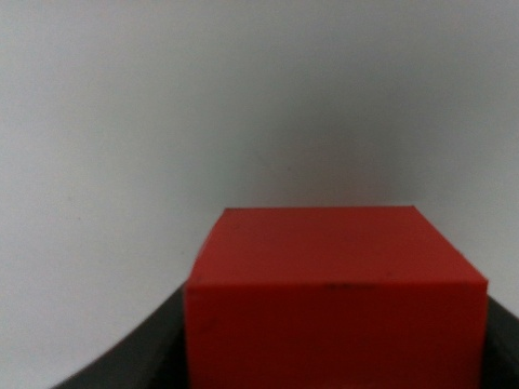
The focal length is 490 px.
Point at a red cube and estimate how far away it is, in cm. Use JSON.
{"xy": [336, 308], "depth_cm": 8.2}
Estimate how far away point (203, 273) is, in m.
0.086
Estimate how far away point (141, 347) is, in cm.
8.7
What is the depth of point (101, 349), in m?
0.144
